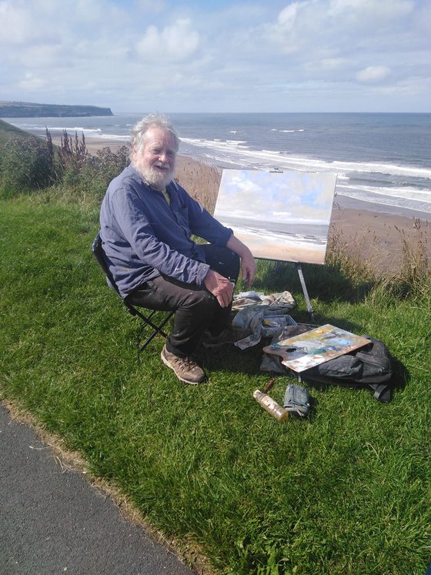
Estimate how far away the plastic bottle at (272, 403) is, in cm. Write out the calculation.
Edge pixels: (254, 391), (286, 419)
True span ≈ 28.1 cm
Span in the image = √((286 − 254)² + (419 − 391)²) = 43 px
Focal length ≈ 430 px
Distance = focal length × true span ÷ span in the image = 430 × 28.1 ÷ 43 = 281.0 cm
